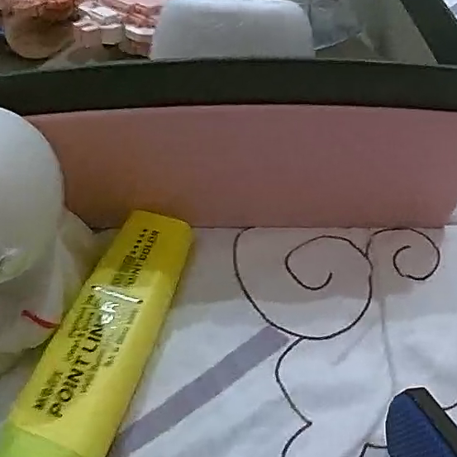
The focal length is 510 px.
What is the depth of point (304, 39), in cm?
13.2
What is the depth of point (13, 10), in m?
0.194
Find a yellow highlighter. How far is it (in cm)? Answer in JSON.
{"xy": [58, 433], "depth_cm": 11.1}
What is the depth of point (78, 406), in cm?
11.6
